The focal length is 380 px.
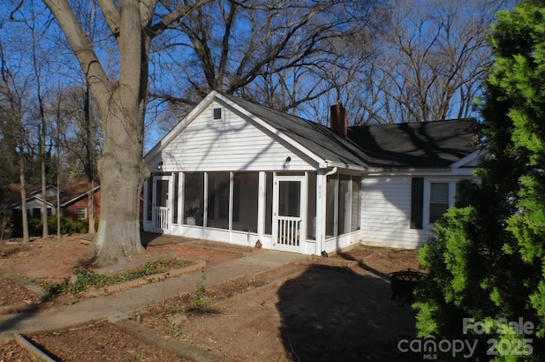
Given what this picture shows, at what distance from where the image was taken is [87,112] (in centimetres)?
1590

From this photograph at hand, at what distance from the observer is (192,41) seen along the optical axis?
991 inches

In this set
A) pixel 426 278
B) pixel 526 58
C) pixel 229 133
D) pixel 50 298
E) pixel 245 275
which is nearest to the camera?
pixel 526 58

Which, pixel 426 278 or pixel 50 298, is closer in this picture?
pixel 426 278

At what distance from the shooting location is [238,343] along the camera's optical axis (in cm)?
472

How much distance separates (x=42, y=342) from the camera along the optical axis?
488 centimetres

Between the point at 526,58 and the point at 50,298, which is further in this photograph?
the point at 50,298

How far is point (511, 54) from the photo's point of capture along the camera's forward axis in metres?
2.79

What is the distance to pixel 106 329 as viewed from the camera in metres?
5.31

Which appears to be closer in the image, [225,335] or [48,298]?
[225,335]

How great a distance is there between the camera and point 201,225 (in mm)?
14229

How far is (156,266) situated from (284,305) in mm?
3836

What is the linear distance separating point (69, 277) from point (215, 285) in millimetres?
3126

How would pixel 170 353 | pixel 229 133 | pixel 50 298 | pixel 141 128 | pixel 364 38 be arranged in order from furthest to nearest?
pixel 364 38 > pixel 229 133 > pixel 141 128 > pixel 50 298 > pixel 170 353

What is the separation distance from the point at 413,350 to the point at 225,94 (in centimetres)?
1067

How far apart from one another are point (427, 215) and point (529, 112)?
1069 cm

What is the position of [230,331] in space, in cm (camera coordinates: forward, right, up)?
(514, -57, -203)

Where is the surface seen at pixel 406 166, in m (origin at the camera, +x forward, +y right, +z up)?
(12.87, 4.53, 0.49)

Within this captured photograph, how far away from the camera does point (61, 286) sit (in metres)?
7.33

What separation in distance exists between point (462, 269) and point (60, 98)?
1704 centimetres

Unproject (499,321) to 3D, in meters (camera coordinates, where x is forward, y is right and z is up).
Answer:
(2.43, 1.44, -0.90)

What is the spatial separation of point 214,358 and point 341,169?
27.1ft

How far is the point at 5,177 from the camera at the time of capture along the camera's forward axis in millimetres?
17646
